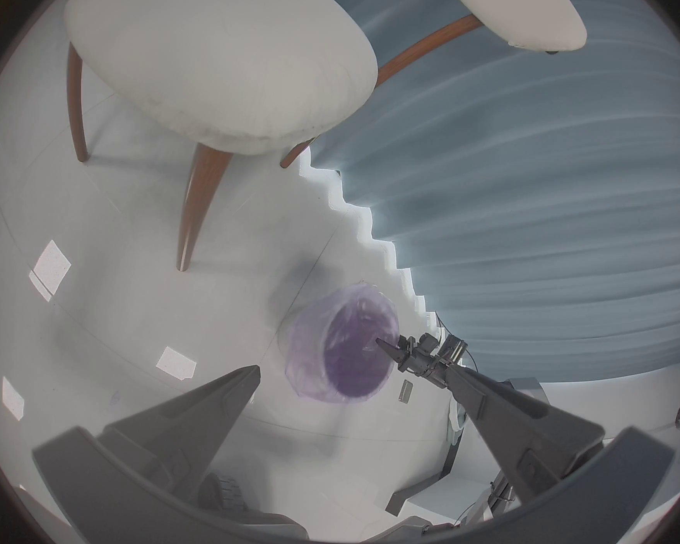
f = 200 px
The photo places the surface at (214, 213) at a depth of 19.0 inches.
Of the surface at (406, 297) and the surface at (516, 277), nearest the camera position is the surface at (516, 277).
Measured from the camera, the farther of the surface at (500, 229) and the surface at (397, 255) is the surface at (397, 255).
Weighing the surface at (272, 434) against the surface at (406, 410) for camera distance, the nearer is the surface at (272, 434).
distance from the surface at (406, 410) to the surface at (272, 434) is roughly 30.8 inches
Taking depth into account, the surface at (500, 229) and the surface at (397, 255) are 19.7 inches apart.
